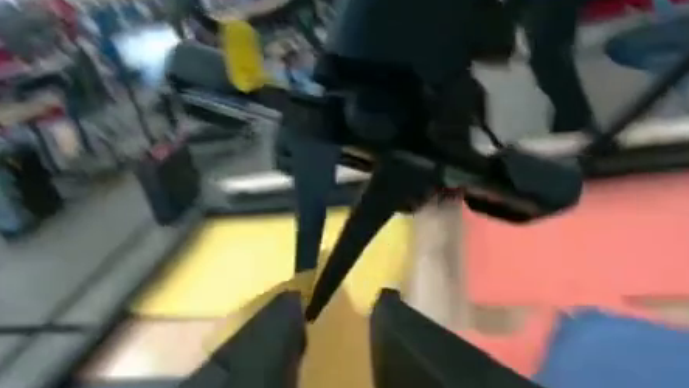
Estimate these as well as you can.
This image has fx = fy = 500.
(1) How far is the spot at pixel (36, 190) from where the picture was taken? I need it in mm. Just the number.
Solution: 3527
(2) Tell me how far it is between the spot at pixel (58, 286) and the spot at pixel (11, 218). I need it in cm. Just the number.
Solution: 121.0
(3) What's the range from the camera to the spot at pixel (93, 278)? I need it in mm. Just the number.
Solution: 2531
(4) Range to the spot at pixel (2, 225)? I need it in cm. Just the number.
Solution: 337.0
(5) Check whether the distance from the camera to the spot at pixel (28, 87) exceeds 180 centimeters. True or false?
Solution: True
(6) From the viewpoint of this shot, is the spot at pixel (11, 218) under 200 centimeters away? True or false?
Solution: False
